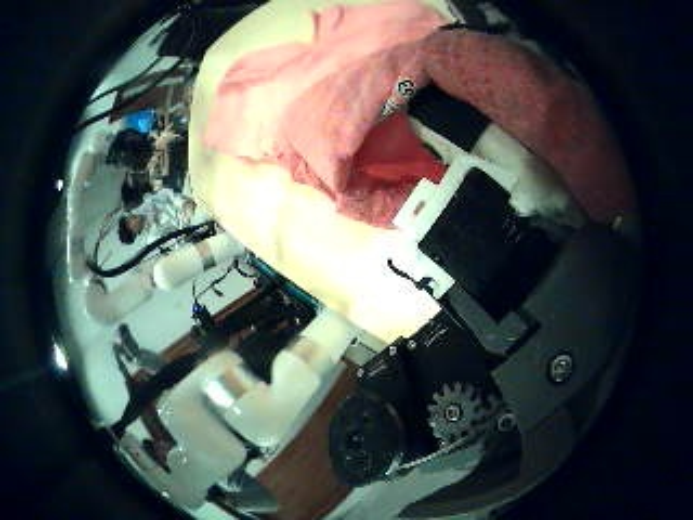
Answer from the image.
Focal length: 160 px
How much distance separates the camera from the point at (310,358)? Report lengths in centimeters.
Roughly 24.8cm.
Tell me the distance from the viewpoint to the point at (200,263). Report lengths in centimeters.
40.0cm from the camera.
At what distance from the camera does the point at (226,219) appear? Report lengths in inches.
The point at (226,219) sits about 17.7in away.
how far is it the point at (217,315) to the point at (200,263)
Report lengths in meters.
Roughly 1.474m in a straight line.
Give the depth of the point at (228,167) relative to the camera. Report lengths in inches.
The depth is 13.3in.
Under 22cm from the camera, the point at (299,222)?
No
